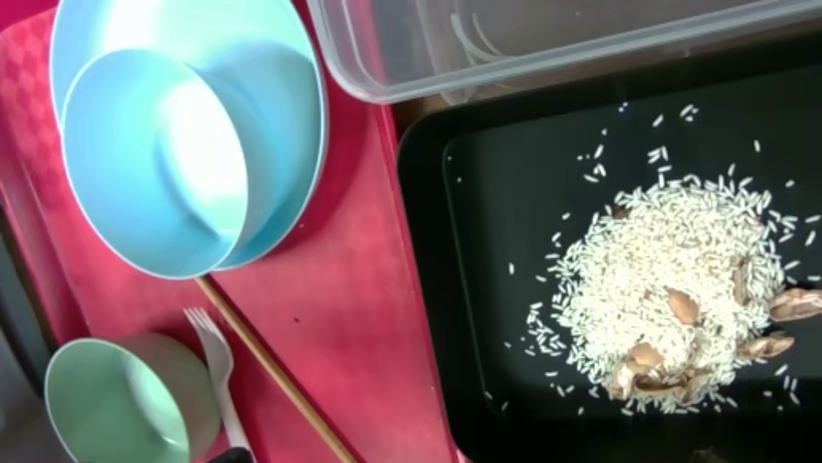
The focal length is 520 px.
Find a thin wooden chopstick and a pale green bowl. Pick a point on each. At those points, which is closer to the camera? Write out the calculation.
Thin wooden chopstick: at (285, 382), depth ~ 34.2 cm
Pale green bowl: at (132, 411), depth ~ 38.8 cm
Comparison: 34.2 < 38.8
Answer: thin wooden chopstick
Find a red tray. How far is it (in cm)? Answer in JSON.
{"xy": [326, 296], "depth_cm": 31.8}
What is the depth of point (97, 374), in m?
0.368
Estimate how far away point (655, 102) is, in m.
0.240
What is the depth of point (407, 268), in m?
0.298
